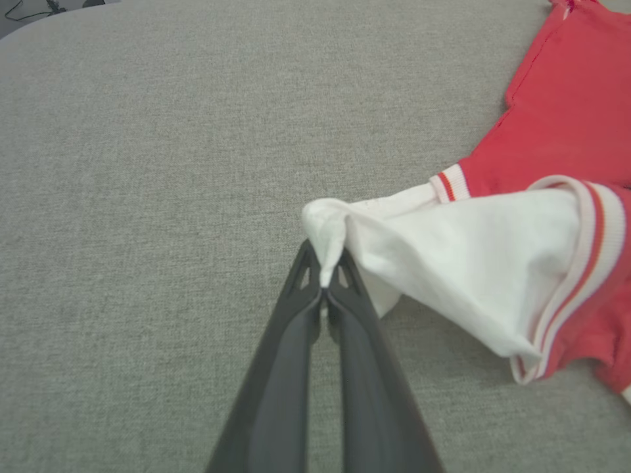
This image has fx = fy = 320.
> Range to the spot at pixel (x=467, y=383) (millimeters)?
114 millimeters
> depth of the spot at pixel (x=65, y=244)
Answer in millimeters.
141 millimeters
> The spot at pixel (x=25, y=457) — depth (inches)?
4.1 inches
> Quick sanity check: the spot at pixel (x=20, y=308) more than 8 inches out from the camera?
No
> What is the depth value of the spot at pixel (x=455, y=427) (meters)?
0.108 meters
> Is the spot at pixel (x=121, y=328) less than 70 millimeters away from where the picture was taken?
No
